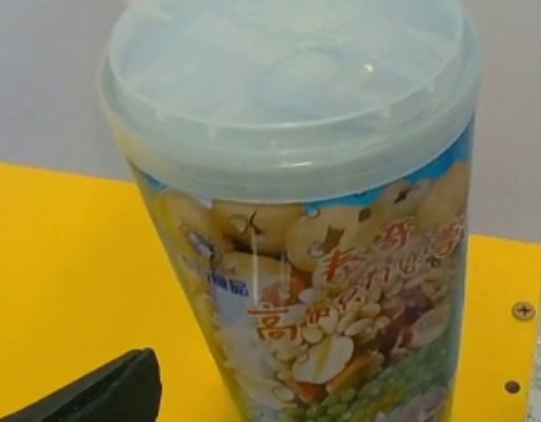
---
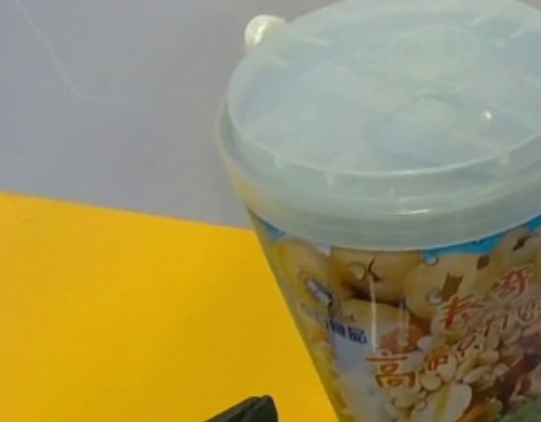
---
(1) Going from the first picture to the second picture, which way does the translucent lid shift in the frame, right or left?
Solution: right
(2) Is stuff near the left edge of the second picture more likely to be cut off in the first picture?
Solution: yes
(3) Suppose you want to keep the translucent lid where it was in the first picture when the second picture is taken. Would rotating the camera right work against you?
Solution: no
